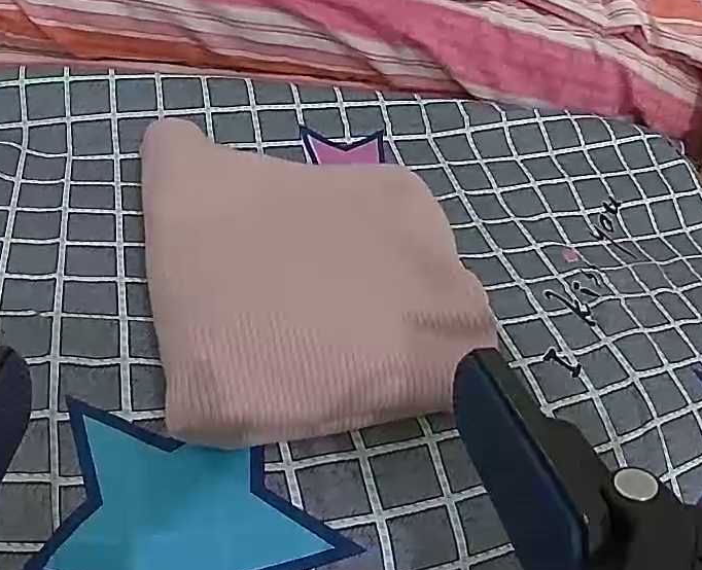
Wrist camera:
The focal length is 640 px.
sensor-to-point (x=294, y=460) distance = 34.1 cm
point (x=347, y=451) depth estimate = 35.2 cm
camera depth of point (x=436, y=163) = 58.7 cm
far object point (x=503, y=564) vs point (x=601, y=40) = Point (x=601, y=40)
